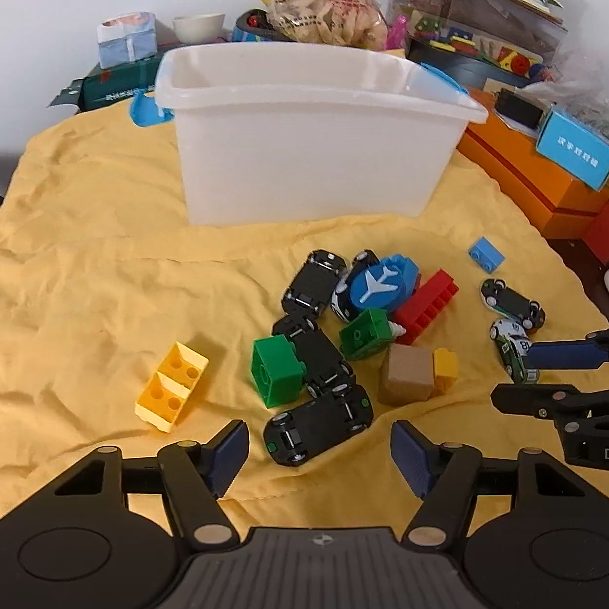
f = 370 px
- How much is the width of the brown cube, in millimeters?
- 33 millimeters.
- If I'm looking through this camera, how far away is the translucent plastic container at <285, 130>, in millimeters?
- 228 millimeters.
- dist the translucent plastic container at <285, 130> to the yellow cloth at <94, 272>, in millimeters?
- 184 millimeters.
- What distance is the yellow cloth from the camera at, in millimeters?
- 247 millimeters.
